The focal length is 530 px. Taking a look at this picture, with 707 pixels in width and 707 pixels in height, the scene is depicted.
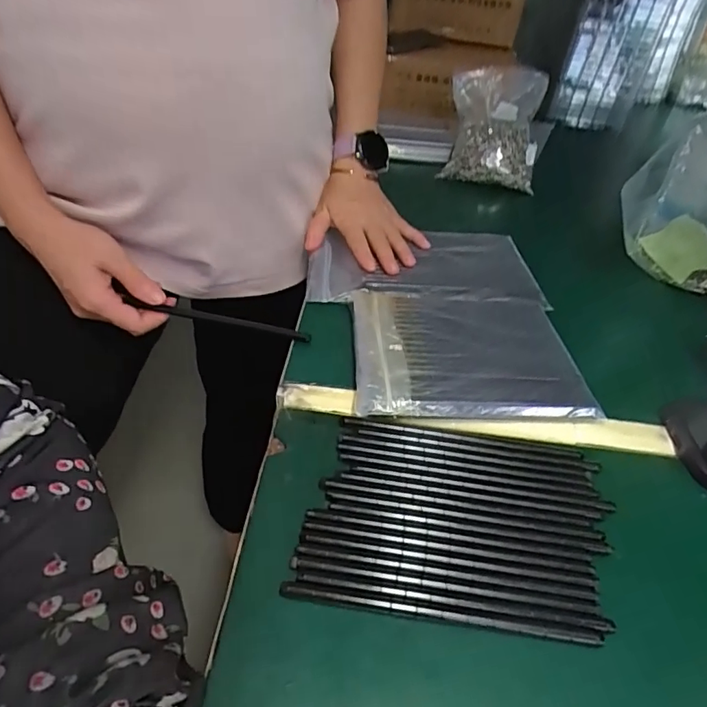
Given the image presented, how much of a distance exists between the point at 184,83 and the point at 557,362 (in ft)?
1.25

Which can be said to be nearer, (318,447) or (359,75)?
(318,447)

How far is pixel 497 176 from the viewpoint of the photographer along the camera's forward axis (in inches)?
31.50

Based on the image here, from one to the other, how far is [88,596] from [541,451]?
0.971ft

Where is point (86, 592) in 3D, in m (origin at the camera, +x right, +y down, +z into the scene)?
(-0.114, 0.102, 0.226)

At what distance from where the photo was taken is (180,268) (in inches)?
20.35

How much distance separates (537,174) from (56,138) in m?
1.16

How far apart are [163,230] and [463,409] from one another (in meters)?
0.30

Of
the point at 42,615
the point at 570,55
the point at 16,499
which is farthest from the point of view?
the point at 570,55

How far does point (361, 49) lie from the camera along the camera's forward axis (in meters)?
0.61

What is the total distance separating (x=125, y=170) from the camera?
1.379 feet

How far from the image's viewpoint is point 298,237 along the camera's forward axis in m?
0.58

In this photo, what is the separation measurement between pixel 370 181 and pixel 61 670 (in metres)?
0.54

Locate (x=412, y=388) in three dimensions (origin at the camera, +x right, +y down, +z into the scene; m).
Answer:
(0.044, 0.027, 0.401)

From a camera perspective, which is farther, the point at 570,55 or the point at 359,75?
the point at 570,55

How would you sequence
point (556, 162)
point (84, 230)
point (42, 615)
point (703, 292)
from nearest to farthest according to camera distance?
point (42, 615), point (84, 230), point (703, 292), point (556, 162)

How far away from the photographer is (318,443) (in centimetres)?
37.5

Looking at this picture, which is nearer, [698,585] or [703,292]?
[698,585]

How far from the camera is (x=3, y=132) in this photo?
0.43 meters

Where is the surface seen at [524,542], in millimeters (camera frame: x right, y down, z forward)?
(105, 116, 326)

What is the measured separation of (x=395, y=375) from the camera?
0.41 metres

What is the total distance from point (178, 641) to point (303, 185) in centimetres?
43.3

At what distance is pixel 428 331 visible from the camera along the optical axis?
0.46 meters
